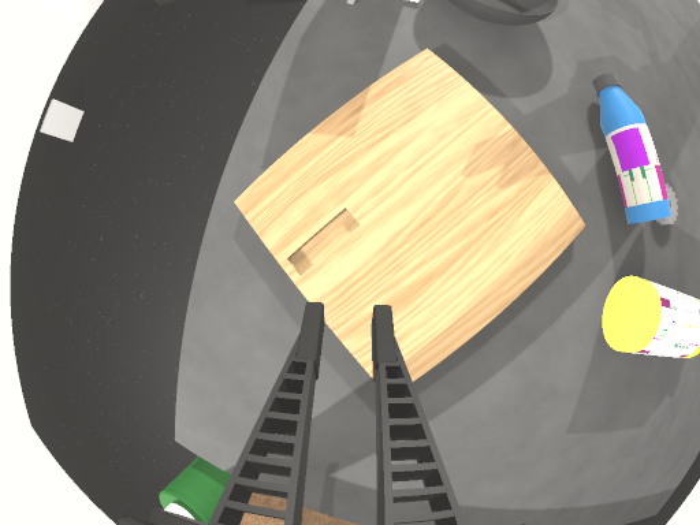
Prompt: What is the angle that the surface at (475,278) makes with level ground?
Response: 0 degrees

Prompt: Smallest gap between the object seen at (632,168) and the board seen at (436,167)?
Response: 5.9 centimeters

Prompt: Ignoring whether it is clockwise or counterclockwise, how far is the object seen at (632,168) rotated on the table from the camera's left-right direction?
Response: 79 degrees

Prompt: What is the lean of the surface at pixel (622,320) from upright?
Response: 0 degrees

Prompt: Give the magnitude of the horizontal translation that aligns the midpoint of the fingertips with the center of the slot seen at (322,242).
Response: 4.8 centimeters

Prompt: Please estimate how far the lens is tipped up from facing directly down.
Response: 8 degrees

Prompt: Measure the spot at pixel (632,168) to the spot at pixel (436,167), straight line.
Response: 18.3 centimeters

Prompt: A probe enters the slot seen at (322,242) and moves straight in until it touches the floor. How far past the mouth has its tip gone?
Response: 0.7 centimeters

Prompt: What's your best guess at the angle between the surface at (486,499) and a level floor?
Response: 0 degrees

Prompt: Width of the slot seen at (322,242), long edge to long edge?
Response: 1.7 centimeters

